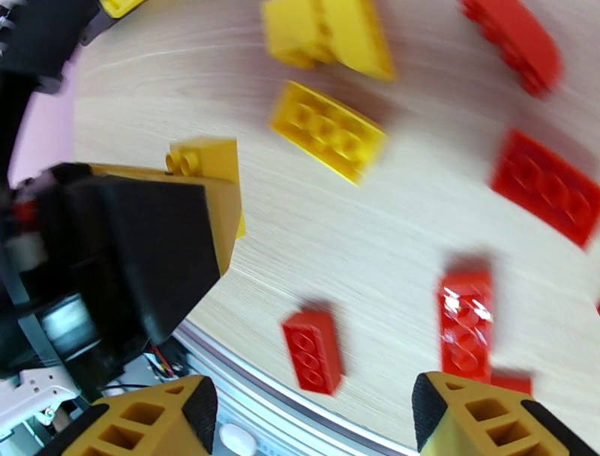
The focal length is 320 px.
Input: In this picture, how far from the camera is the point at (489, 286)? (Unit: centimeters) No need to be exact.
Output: approximately 14 cm
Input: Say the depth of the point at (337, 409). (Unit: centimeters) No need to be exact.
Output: approximately 25 cm
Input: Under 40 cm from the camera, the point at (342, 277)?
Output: yes
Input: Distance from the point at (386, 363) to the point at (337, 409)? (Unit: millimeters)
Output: approximately 80 mm
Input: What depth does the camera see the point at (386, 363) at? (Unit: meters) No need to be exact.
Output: approximately 0.21 m
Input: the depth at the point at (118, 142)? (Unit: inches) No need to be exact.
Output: approximately 12 in
